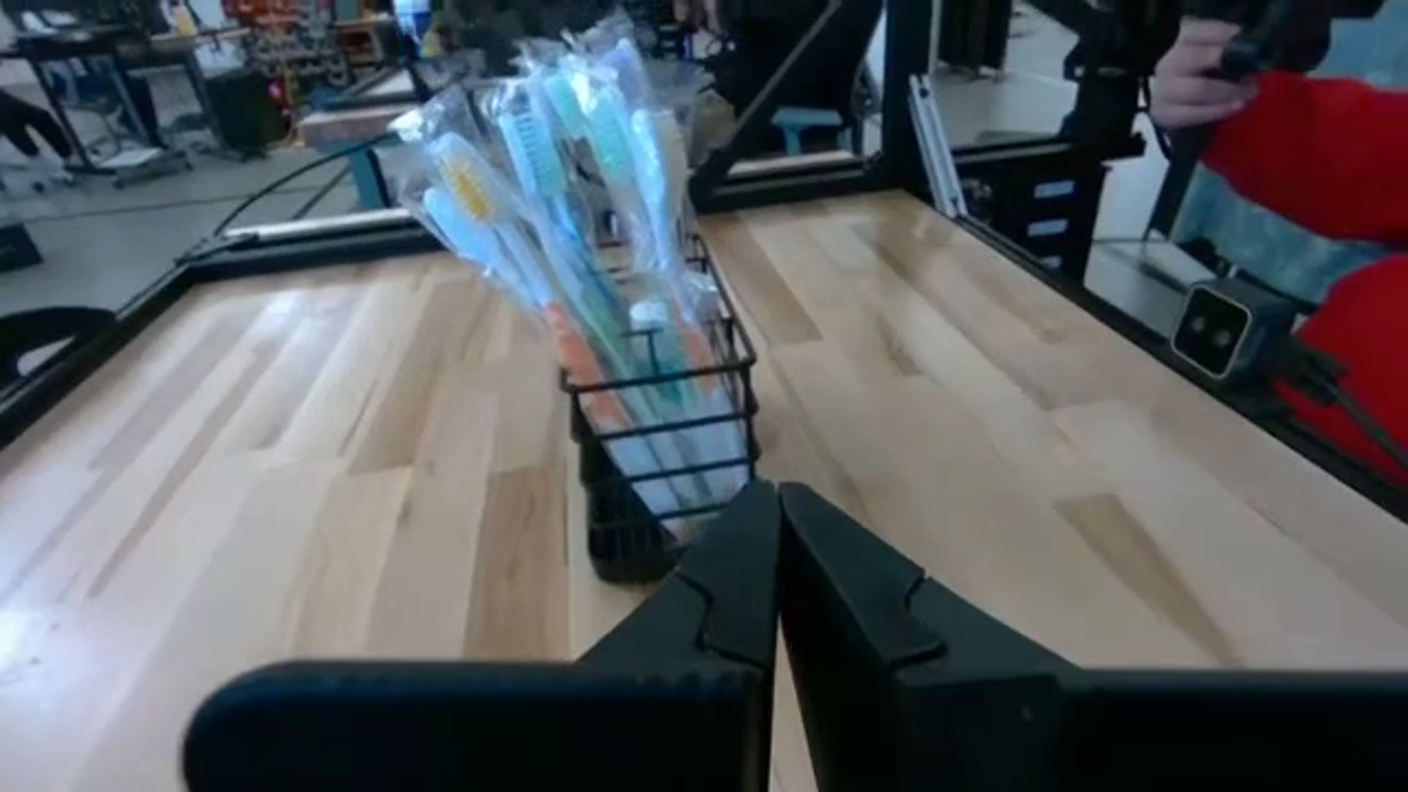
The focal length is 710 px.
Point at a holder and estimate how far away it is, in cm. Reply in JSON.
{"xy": [632, 548], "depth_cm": 31.1}
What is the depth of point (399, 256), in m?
0.716
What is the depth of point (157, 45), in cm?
386.2
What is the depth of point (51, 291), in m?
2.934
